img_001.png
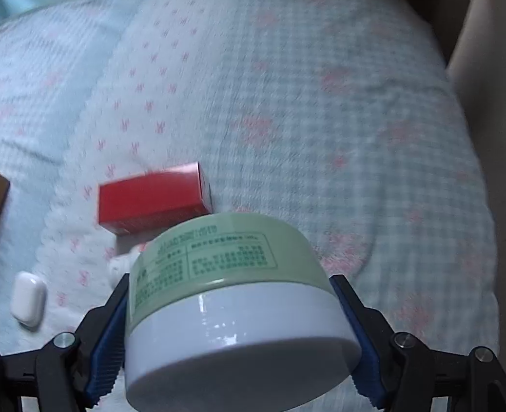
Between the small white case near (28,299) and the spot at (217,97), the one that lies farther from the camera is the spot at (217,97).
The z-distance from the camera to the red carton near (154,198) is 9.6 inches.
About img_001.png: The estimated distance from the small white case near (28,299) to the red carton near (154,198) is 7.3 inches.
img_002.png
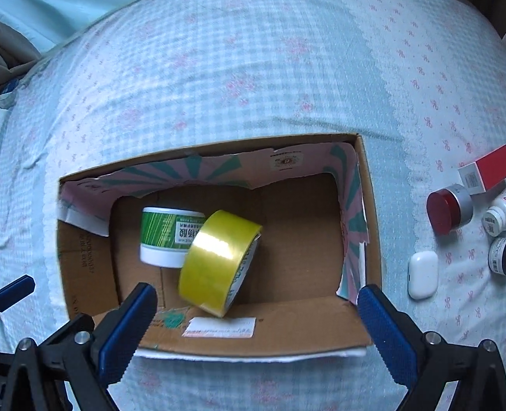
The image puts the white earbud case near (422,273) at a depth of 8.5 inches.
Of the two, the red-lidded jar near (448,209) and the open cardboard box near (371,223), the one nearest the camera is the open cardboard box.
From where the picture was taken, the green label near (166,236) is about 8.3 inches away.
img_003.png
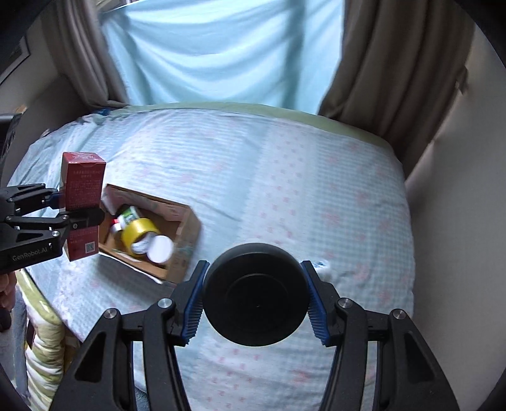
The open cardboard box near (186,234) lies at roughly 15.6 inches from the camera.
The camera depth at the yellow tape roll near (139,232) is 14.9 inches.
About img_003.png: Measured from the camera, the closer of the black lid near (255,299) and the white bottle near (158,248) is the black lid.
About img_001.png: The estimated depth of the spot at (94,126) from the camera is 12.7 inches.
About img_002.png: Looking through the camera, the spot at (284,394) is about 8.9 inches away.
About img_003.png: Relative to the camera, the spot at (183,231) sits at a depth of 14.9 inches.
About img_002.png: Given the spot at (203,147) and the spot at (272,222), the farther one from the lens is the spot at (272,222).
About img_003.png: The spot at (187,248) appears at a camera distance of 16.2 inches.
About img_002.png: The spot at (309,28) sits 10.9 inches from the camera.
